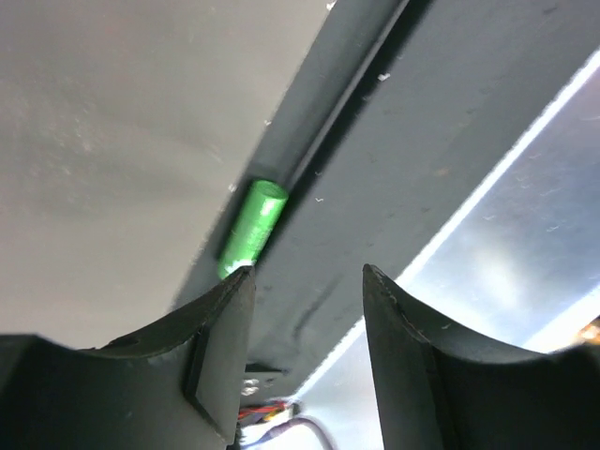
If I drew a straight line from the spot at (7, 314) to the green capsule at (251, 228), how long would it be?
13.2 cm
Need to know the nearer one: the green capsule at (251, 228) or the spot at (366, 397).
The green capsule at (251, 228)
Work out how far the spot at (352, 297) is from the camera's viewpoint.
27.9 cm
How far is the spot at (37, 207) from where the picture was taken?
15.7 cm
